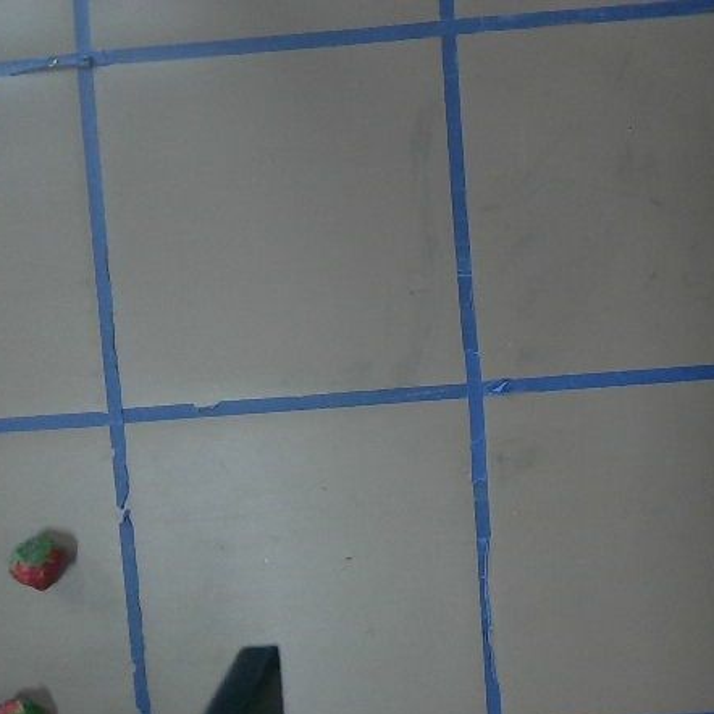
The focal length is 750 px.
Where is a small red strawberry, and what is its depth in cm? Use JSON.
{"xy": [34, 564], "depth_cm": 49.4}
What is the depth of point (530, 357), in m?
0.502
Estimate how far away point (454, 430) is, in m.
0.505
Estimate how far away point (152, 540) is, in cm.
51.1
